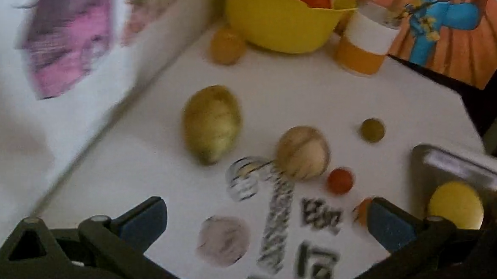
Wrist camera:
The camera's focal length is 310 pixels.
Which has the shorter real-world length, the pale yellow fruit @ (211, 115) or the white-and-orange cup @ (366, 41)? pale yellow fruit
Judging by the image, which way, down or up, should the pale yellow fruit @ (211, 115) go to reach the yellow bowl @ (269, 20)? up
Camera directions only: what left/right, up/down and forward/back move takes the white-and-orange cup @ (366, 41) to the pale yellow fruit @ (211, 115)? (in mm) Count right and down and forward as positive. [-192, 117, -197]
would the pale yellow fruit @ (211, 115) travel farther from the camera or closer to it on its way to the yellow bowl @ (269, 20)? farther
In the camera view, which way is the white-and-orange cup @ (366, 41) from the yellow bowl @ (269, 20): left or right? right
